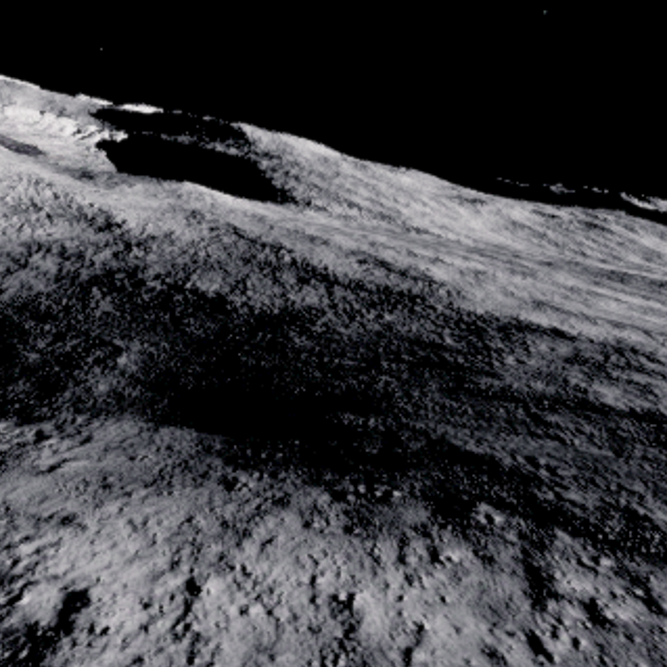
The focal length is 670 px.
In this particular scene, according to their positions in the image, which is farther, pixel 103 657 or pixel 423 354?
pixel 423 354

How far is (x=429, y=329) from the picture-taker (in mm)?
64289

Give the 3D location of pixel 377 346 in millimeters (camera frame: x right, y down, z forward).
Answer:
(4169, 1088, 56755)

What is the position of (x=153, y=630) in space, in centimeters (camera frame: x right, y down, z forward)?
(-396, 693, 1701)

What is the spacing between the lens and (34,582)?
1978cm

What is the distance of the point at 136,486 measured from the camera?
2888cm

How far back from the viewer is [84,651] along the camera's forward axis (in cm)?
1611

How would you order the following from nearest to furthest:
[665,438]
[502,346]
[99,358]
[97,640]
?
[97,640] < [665,438] < [99,358] < [502,346]

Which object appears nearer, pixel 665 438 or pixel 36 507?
pixel 36 507

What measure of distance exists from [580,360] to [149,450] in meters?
35.3

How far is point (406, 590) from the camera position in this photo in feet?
61.8

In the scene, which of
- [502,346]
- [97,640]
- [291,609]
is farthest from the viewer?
[502,346]

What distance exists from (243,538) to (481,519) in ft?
27.1

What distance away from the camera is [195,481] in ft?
96.2

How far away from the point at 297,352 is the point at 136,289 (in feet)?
85.1

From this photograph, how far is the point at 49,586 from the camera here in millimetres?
19506

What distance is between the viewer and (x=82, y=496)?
27572mm

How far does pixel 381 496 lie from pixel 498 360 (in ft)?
93.7

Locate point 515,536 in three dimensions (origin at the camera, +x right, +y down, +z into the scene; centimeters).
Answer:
(637, 698, 2248)

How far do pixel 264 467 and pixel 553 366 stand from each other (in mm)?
28549

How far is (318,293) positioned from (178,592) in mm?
60091

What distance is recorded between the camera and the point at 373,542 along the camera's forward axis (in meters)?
22.3
